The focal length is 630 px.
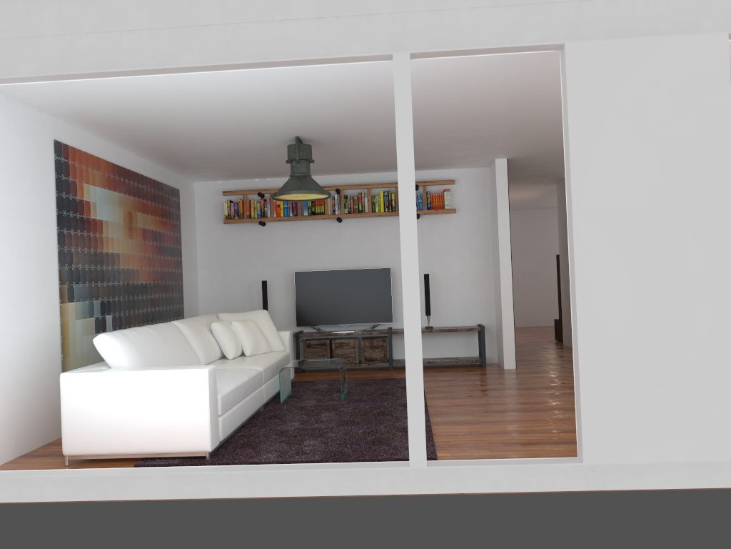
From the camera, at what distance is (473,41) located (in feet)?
10.8

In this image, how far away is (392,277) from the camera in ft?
26.8

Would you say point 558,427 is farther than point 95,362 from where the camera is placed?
No

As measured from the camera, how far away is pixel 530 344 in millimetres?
10135

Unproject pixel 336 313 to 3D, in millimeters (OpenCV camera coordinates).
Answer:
(-366, 493, 8024)

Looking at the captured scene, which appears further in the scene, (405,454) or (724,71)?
(405,454)

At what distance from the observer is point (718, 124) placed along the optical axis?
3.11 metres

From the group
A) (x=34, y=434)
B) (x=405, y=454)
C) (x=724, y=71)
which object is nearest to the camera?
(x=724, y=71)

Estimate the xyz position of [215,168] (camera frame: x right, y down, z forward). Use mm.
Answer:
(-1756, -1245, 7433)

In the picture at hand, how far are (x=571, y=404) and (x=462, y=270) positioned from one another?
3.03 meters

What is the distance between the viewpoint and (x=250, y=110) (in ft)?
16.5

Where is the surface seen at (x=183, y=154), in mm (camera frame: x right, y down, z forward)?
(-1902, -1247, 6603)

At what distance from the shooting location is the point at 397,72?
10.5 ft

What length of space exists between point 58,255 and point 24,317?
0.65 metres

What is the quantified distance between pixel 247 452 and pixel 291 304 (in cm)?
417

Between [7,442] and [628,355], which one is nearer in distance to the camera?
[628,355]

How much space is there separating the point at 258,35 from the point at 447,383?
4354mm

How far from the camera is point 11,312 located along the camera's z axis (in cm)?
435

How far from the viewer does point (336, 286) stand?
26.3ft

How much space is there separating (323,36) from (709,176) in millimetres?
2076

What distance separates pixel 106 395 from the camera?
4.04 m

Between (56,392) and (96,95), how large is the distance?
2.26 meters

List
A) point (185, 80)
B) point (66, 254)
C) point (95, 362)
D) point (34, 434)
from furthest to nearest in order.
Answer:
point (95, 362), point (66, 254), point (34, 434), point (185, 80)
